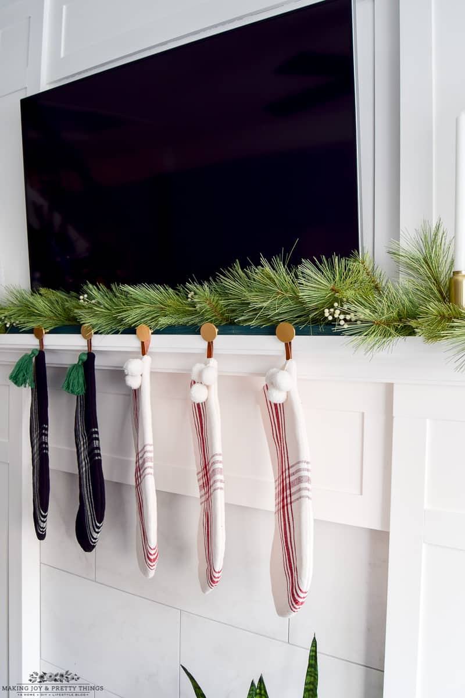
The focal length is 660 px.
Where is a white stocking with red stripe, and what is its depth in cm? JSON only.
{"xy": [289, 489], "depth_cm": 121.1}
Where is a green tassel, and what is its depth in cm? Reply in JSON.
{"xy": [76, 377], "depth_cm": 145.6}
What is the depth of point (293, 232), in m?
1.31
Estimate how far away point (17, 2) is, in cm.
180.3
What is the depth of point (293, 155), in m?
1.30
